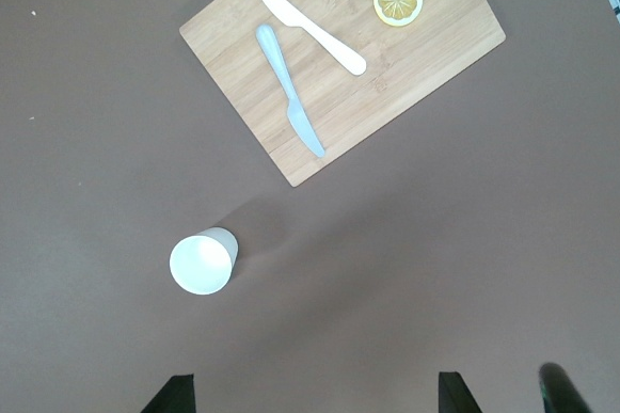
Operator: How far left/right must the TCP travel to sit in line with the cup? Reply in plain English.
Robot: The sideways correction needed to align the end effector with the cup is 16.0 cm left.
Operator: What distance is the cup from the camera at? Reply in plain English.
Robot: The camera sees the cup at a depth of 51.2 cm.
